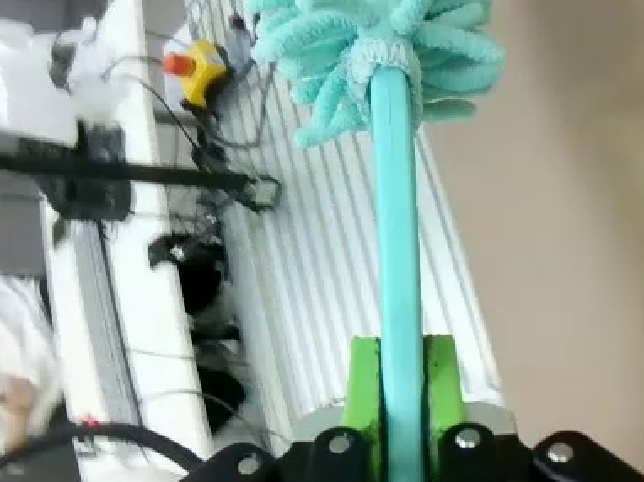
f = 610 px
Operator: Less than 8.9 centimeters from the camera: is that where the spot at pixel (359, 90) is? Answer yes or no.
Robot: No.
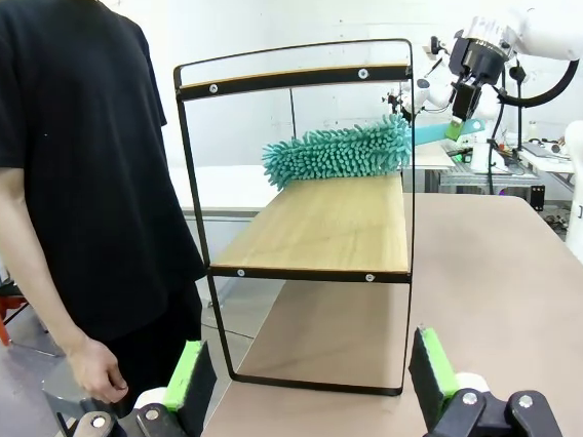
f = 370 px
Operator: Less than 4.5 centimeters from the camera: is that where the spot at pixel (455, 408) is? Answer yes or no.
Robot: No.
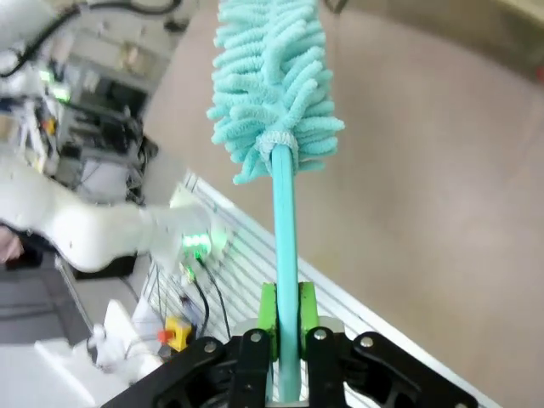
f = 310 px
Operator: Less than 31 centimeters from the camera: is that where the spot at pixel (384, 137) is? Answer yes or no.
Robot: No.
